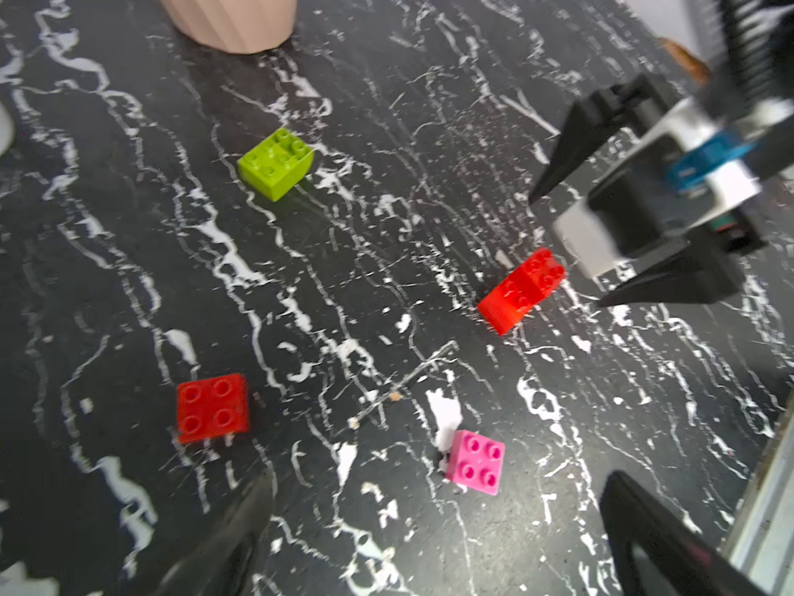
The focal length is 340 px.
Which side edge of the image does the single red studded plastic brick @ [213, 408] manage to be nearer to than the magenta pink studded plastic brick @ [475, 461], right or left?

left

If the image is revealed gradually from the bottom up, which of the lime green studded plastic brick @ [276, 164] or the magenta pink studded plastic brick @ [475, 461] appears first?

the magenta pink studded plastic brick

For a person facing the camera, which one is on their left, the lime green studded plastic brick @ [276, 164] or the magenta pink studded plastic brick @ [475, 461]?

the magenta pink studded plastic brick

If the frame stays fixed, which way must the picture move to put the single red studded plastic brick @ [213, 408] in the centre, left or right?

right

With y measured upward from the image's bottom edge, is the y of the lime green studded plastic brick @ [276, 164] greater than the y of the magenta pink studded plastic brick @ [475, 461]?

yes

